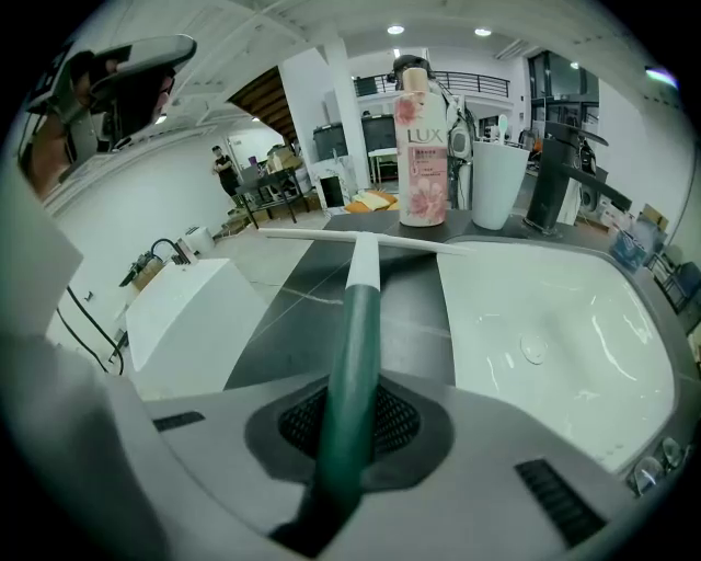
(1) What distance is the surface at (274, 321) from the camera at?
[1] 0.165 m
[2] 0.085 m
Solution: [1] 0.165 m
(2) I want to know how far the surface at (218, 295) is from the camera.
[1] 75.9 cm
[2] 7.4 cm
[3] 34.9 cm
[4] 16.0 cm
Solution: [1] 75.9 cm
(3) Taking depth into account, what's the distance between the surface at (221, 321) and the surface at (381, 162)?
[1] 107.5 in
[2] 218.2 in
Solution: [1] 107.5 in
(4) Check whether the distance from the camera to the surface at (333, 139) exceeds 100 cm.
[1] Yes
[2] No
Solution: [1] Yes
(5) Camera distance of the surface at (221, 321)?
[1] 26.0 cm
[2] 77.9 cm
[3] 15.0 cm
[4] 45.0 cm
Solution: [2] 77.9 cm
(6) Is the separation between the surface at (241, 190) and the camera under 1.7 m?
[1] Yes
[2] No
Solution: [2] No
